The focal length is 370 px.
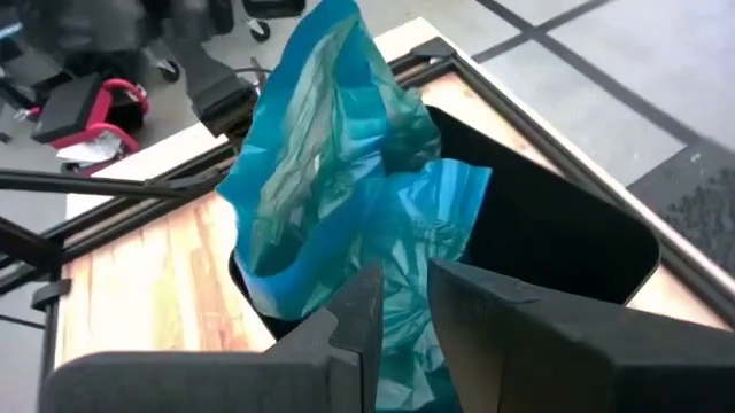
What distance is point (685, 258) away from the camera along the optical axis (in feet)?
1.289

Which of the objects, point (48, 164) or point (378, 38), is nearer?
point (378, 38)

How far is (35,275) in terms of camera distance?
22.84 inches

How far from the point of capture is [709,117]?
1.385m

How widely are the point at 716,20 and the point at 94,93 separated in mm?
2856

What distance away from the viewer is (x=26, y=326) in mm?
543

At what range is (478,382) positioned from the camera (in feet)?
0.260

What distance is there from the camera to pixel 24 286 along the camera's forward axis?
1.921 feet

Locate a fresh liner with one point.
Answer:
(333, 196)

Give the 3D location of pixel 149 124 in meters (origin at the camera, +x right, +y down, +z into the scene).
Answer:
(-1.197, -0.459, 2.012)

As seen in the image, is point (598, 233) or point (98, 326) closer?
point (598, 233)

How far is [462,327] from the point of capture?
84 mm

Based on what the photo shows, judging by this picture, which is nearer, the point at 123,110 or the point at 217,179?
the point at 217,179

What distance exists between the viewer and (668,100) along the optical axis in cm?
146.2

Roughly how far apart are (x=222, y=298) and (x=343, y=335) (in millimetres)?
489

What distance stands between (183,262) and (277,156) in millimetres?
447

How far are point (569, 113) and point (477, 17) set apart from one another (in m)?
0.830

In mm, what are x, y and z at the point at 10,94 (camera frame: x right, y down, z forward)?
(-1974, -628, 2030)
